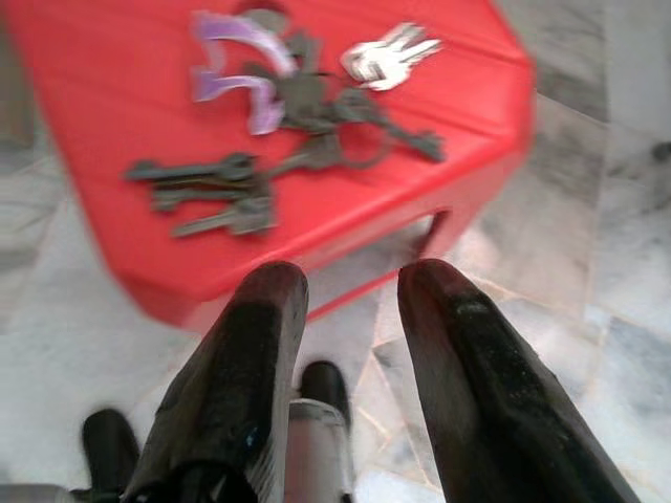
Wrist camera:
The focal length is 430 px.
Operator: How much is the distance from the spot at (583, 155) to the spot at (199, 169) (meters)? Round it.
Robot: Roughly 0.72 m.
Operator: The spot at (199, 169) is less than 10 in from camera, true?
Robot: Yes.
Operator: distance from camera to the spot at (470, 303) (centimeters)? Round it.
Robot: 7 cm or so.
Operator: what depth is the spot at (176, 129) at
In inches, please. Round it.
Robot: The spot at (176, 129) sits about 9 in away.
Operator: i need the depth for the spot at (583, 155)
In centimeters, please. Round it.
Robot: It's about 72 cm away.
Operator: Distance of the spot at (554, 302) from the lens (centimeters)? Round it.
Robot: The camera is 66 cm from the spot at (554, 302).
